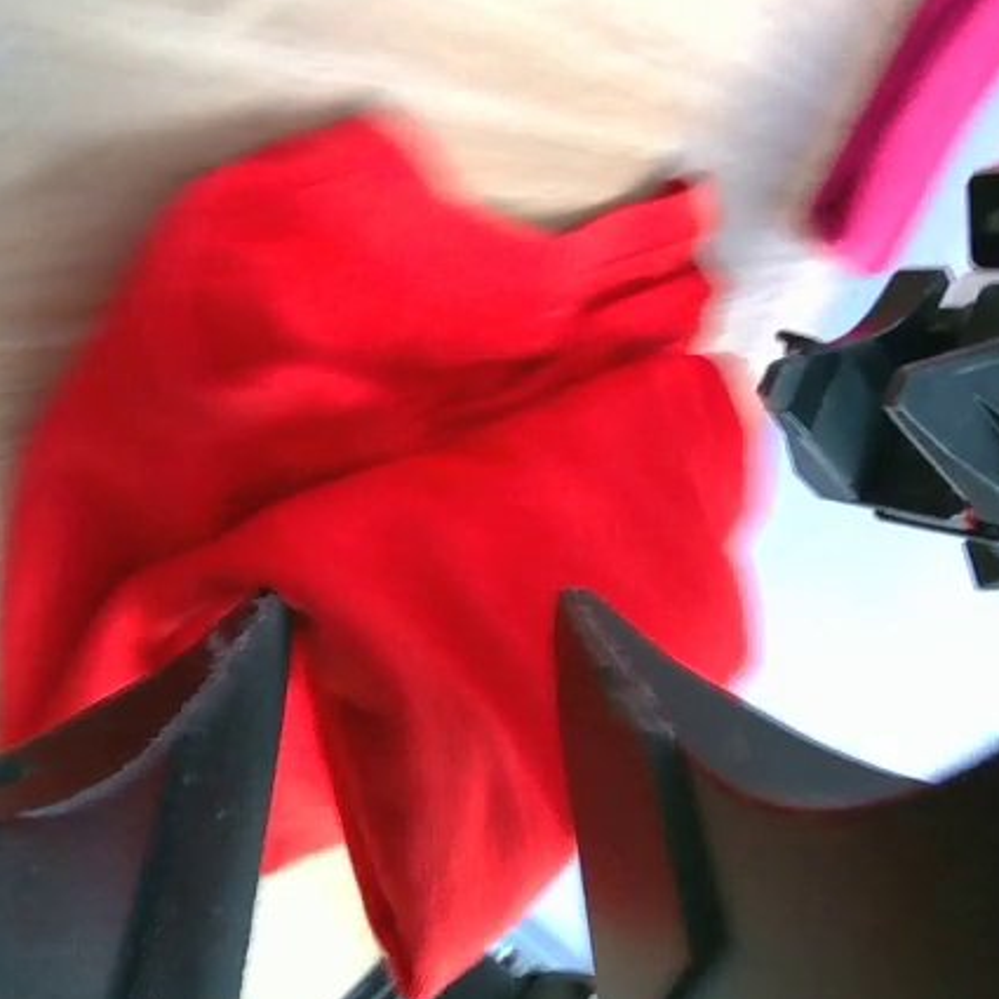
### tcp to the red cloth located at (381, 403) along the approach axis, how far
2.4 in

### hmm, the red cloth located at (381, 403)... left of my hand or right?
Left

